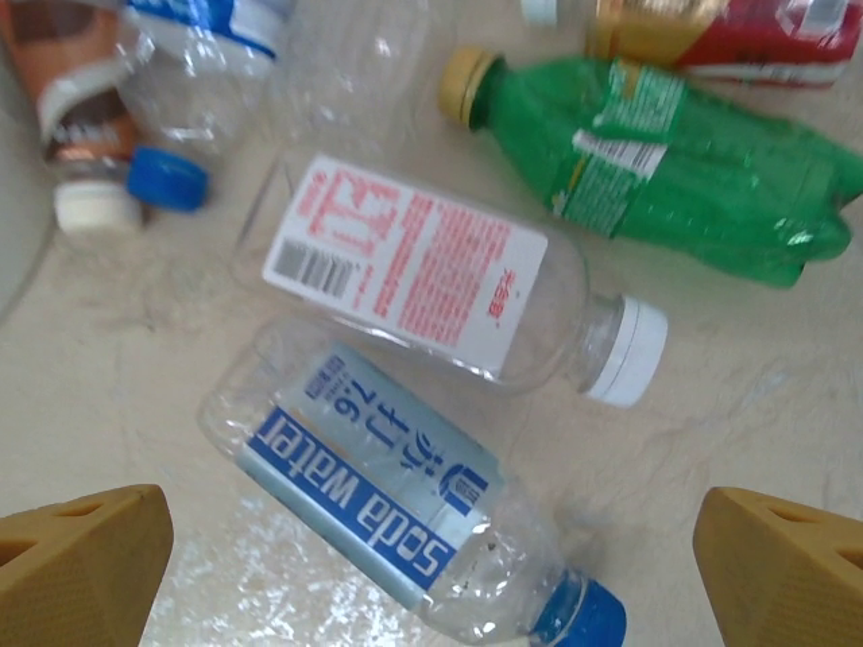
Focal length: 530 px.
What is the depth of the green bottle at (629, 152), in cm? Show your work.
Real size ≈ 15.1 cm
Edge pixels: (440, 94), (839, 216)
Size in pixels = √((839 - 440)² + (216 - 94)²) = 417 px
Distance from the camera = focal length × real size / size in pixels = 530 × 15.1 / 417 = 19.2 cm
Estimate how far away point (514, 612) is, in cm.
17.3
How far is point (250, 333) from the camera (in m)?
0.238
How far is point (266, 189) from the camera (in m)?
0.200
